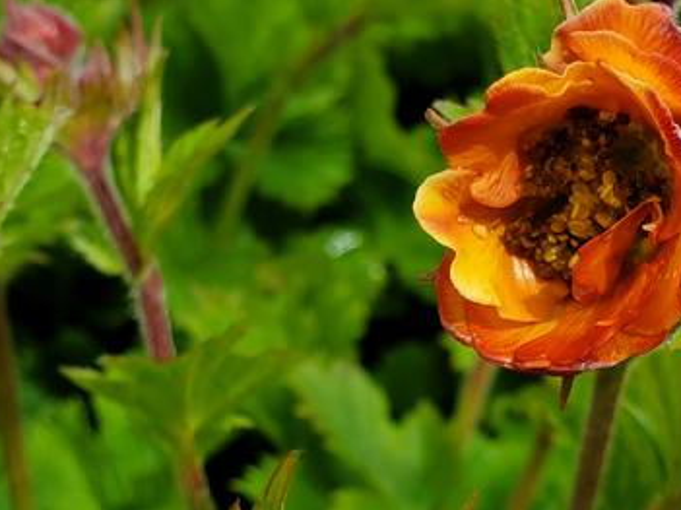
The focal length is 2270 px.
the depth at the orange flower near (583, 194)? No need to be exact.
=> 19 centimeters
